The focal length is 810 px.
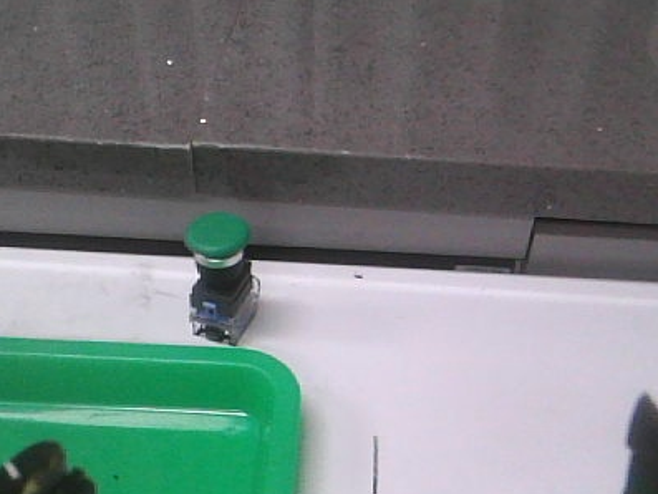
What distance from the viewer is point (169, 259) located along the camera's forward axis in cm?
57.3

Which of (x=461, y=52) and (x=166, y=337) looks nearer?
(x=166, y=337)

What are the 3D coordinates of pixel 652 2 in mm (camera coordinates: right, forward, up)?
(278, 711, 210)

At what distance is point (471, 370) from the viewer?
1.626ft

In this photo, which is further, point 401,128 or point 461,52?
point 461,52

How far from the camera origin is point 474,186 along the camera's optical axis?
1.698 feet

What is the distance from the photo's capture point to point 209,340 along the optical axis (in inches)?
20.08

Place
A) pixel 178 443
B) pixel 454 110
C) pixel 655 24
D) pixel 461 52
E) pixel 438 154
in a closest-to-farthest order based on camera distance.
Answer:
pixel 178 443 → pixel 438 154 → pixel 454 110 → pixel 461 52 → pixel 655 24

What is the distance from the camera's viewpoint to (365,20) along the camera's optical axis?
2.175 ft

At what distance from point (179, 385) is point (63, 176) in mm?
167

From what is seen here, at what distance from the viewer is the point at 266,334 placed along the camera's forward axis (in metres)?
0.52

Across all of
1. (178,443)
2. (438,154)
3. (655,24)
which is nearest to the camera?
(178,443)

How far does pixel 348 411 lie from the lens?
46.7 centimetres

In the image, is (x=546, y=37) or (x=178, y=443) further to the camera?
(x=546, y=37)

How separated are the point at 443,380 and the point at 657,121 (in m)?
0.23

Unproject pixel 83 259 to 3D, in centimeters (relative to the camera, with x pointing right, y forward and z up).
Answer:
(-17.0, 56.9, -0.9)

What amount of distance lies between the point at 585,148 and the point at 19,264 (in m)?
0.39

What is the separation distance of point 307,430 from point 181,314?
0.13 m

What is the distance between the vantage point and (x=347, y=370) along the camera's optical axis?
49.3 centimetres

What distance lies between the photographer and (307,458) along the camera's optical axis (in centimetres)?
44.1

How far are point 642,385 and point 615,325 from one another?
0.171 ft

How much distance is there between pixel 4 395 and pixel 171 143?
0.18 meters

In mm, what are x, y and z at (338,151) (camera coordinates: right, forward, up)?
(6, 511, 59)
